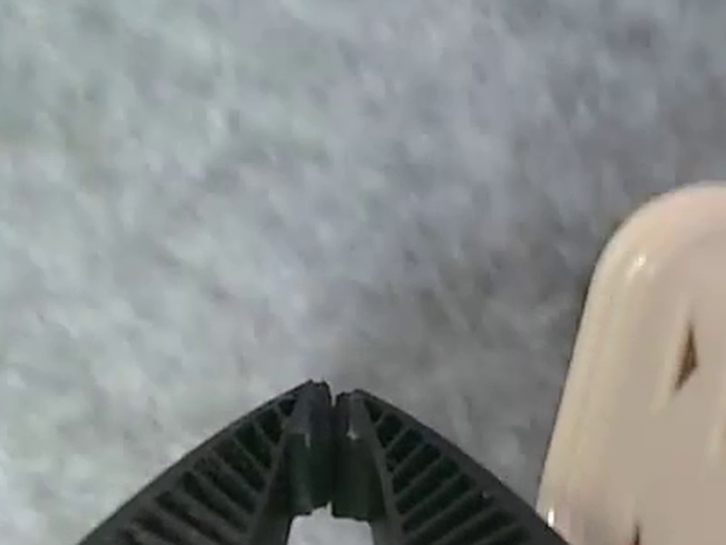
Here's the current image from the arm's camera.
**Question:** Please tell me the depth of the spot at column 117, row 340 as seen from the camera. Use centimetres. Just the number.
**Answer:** 13.2

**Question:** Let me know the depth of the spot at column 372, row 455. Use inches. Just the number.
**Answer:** 4.3

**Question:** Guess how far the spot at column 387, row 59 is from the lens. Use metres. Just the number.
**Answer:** 0.128

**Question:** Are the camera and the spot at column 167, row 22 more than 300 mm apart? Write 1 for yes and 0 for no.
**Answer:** 0

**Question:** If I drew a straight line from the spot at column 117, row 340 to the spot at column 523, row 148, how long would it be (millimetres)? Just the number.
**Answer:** 72

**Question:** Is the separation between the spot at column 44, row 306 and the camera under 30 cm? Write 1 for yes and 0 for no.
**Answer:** 1

